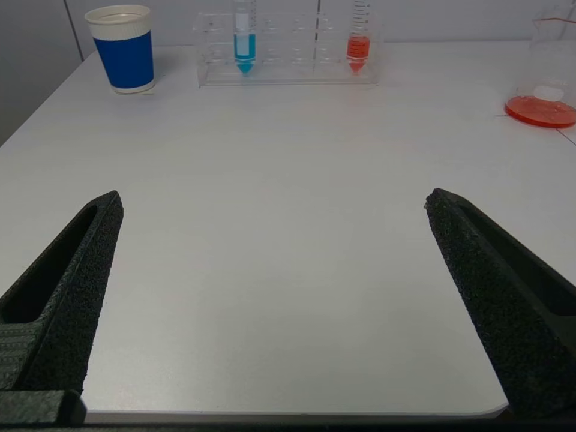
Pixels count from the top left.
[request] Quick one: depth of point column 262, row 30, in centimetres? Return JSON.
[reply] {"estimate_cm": 61.9}
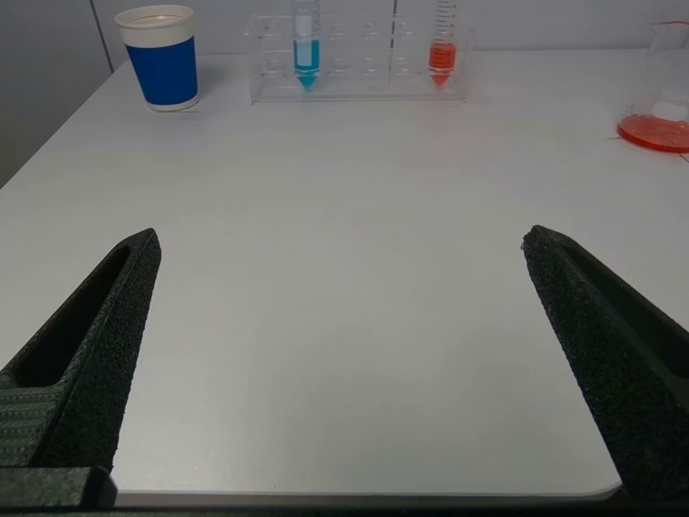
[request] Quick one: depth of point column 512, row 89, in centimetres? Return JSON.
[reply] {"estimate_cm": 55.2}
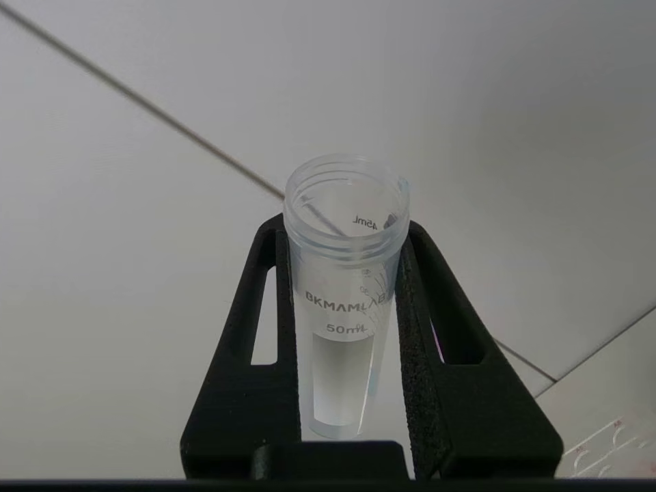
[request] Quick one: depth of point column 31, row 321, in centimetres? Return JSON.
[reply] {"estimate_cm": 33.3}
